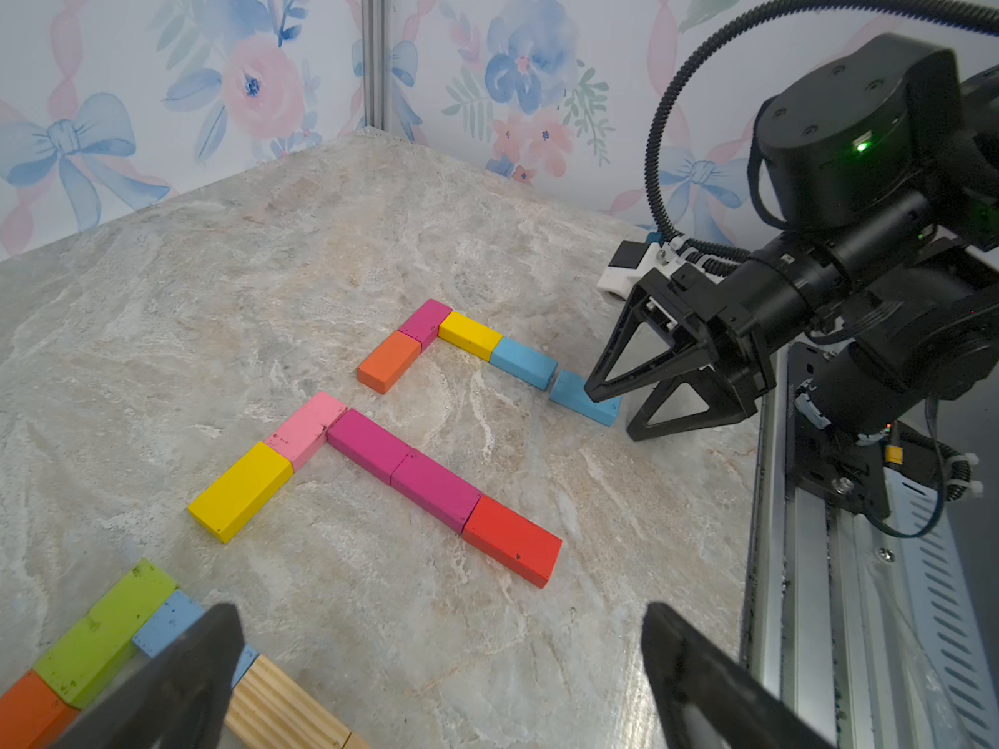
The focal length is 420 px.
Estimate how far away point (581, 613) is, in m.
0.26
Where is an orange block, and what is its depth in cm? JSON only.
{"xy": [24, 721], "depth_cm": 19.4}
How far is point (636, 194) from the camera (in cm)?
64.6
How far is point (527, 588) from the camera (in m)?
0.27
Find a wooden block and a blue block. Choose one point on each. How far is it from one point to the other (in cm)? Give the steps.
Wooden block: pixel (245, 487), depth ~ 27.9 cm
Blue block: pixel (570, 396), depth ~ 37.0 cm
Difference across the image ~ 24.9 cm
Depth difference = 37.0 - 27.9 = 9.1 cm
Total distance = sqrt(difference across the image**2 + depth difference**2) = sqrt(24.9**2 + 9.1**2) = 26.5 cm
